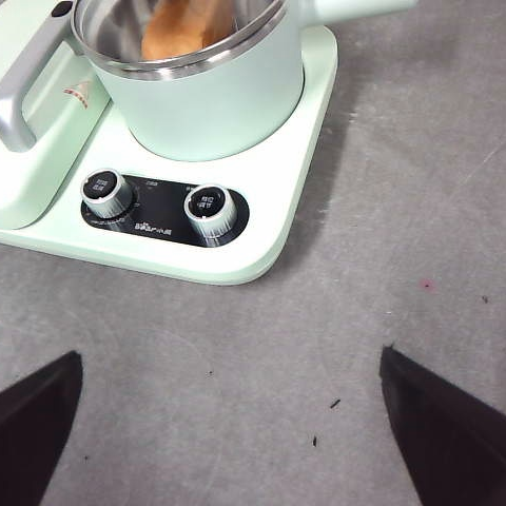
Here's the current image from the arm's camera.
The forward offset of the side handle @ (10, 125) from the gripper's fingertips along the gripper's pointing direction is 0.254 metres.
Centering the claw on the side handle @ (10, 125) means moving it 0.161 metres left and 0.031 metres up.
